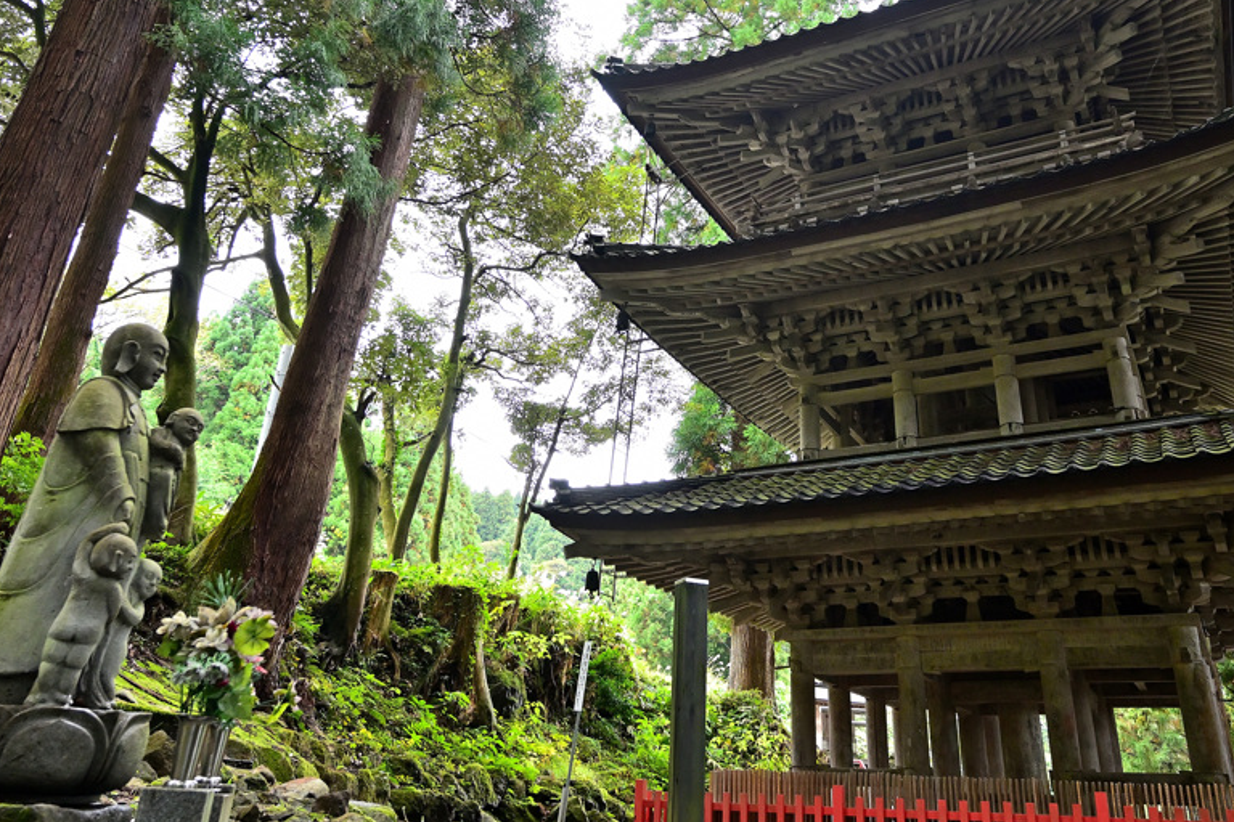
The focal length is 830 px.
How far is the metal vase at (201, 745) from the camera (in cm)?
366.4
